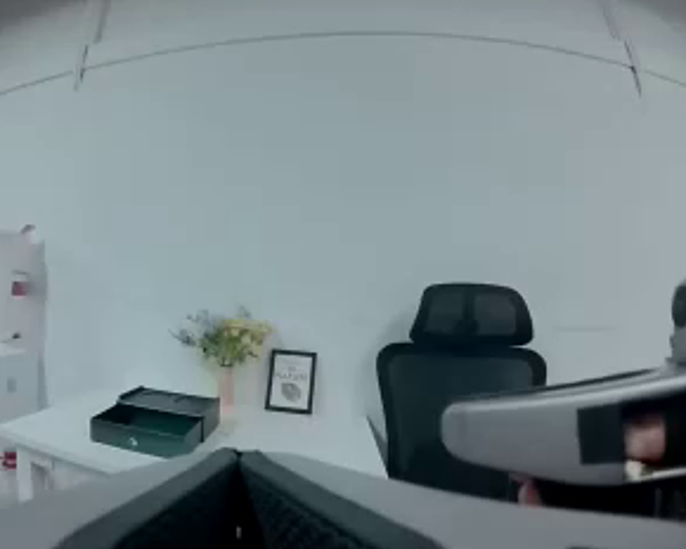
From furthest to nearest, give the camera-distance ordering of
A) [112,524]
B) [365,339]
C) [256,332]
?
[365,339], [256,332], [112,524]

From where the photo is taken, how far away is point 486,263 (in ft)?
4.048

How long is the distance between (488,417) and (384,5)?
1.656 metres

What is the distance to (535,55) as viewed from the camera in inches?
52.38

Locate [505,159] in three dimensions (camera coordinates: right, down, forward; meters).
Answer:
(0.590, -0.400, 1.274)

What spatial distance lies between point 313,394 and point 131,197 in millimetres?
1005

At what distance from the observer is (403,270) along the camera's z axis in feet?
4.007

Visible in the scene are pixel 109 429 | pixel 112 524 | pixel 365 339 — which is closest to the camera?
pixel 112 524

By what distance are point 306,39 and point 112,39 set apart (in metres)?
0.940

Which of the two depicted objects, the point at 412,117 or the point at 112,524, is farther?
the point at 412,117

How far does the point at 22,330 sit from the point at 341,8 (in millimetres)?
1896

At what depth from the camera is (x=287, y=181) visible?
123.2cm

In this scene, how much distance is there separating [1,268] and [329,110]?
1.403 metres

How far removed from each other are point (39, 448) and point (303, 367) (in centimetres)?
80.7

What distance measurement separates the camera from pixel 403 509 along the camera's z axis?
7.5 cm

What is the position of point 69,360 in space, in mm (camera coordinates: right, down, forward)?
(-1071, 360, 1125)

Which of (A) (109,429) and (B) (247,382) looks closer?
(A) (109,429)

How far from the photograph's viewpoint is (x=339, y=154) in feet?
4.095

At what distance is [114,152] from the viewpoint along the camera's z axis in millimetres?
1214

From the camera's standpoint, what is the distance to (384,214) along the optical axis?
48.65 inches

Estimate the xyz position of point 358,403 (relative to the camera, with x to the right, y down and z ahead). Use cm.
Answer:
(6.2, 42.4, 117.1)

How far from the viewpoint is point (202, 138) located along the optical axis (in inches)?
48.60

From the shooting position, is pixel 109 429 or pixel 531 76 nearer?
pixel 109 429
